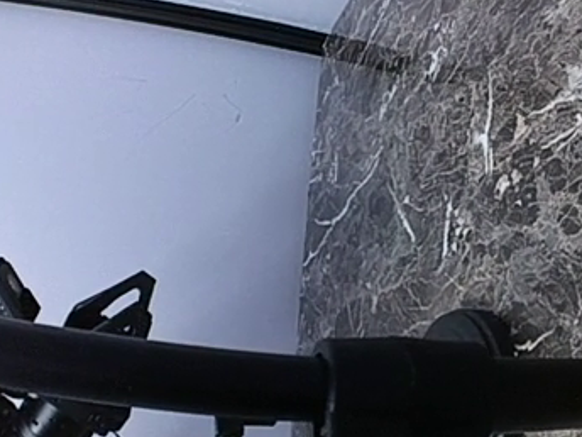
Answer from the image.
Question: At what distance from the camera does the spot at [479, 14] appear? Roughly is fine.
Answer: Depth: 37 cm.

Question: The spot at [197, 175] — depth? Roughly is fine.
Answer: It's roughly 85 cm from the lens.

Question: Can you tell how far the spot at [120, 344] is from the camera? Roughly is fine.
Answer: 10 cm from the camera.

